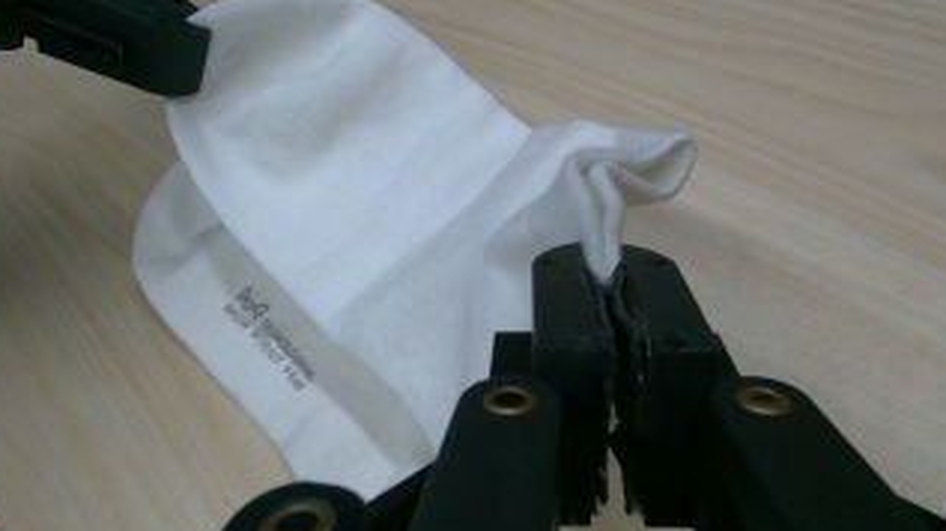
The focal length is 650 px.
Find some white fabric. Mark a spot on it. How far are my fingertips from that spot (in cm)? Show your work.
Where the fingertips would meet: at (593, 294), depth ≈ 11.2 cm
White fabric: at (359, 204), depth ≈ 17.8 cm
Forward = object depth - fingertip depth = 17.8 - 11.2 = 6.6 cm
Right of the fingertips ≈ -5.9 cm
Down from the fingertips ≈ -2.1 cm
Total distance = sqrt(forward^2 + right^2 + down^2) = sqrt(6.6^2 + (-5.9)^2 + (-2.1)^2) = 9.1 cm
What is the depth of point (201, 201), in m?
0.23
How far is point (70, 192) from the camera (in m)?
0.26
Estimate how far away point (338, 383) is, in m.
0.18
